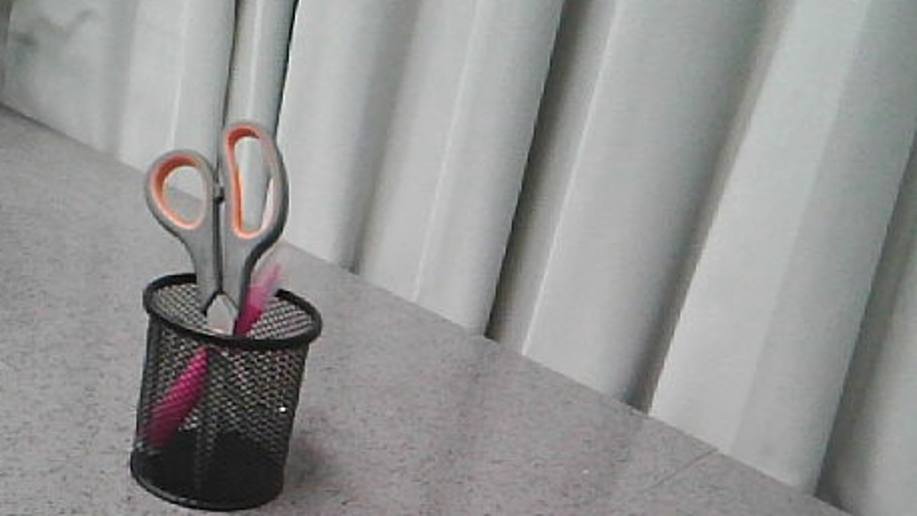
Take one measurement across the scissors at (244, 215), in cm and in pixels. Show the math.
Actual size ≈ 6.0 cm
Opposite edges: (184, 246), (288, 194)
Apparent size = sqrt((288 - 184)^2 + (246 - 194)^2) = 116 px
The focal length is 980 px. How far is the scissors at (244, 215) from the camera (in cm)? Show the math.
Depth = focal length * actual size / apparent size = 980 * 6.0 / 116 = 50.7 cm
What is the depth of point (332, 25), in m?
0.857
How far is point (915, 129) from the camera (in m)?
0.644
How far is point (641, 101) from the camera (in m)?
0.720
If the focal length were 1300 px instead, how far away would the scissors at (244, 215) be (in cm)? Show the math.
Depth = focal length * actual size / apparent size = 1300 * 6.0 / 116 = 67.2 cm
